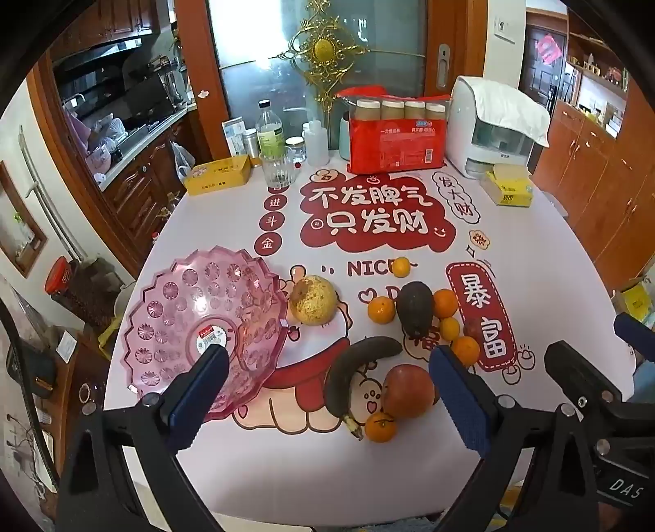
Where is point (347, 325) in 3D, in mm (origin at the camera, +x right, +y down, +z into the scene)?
(31, 71, 367)

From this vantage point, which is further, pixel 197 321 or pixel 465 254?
pixel 465 254

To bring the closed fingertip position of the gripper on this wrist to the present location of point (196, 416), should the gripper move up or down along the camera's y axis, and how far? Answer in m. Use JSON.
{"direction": "down", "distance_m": 0.017}

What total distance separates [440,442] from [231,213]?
0.601 m

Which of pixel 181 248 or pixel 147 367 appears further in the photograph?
pixel 181 248

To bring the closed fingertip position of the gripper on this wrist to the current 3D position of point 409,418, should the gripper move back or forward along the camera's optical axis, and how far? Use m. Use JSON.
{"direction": "forward", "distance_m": 0.120}

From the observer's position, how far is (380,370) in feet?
1.061

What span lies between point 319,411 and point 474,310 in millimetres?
290

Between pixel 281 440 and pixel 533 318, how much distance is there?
0.462 m

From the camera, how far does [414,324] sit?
321mm

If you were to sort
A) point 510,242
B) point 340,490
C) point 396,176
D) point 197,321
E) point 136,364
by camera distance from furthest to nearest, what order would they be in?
point 396,176 → point 510,242 → point 197,321 → point 136,364 → point 340,490

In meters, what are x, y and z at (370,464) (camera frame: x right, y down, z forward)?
(0.055, 0.232, 0.246)

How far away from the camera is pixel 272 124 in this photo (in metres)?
0.575

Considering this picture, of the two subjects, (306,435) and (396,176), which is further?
(396,176)

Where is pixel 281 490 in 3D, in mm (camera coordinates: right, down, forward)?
(-56, 267, 229)

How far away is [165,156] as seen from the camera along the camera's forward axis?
1399 millimetres

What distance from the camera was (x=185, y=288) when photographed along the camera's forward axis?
382mm

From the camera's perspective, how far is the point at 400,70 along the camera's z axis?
0.523 m

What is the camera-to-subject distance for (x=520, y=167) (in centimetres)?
49.0

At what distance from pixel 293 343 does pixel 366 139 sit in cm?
47.9

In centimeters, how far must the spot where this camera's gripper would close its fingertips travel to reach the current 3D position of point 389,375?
18.3

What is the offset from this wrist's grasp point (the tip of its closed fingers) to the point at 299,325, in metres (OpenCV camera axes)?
(-0.040, 0.038, 0.242)

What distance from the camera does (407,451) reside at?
0.251 m

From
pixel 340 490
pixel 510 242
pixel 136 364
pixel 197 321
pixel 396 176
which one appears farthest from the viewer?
pixel 396 176

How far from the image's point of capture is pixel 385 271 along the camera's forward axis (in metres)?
0.424

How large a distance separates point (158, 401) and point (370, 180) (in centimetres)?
62.7

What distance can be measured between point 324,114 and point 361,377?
0.711 m
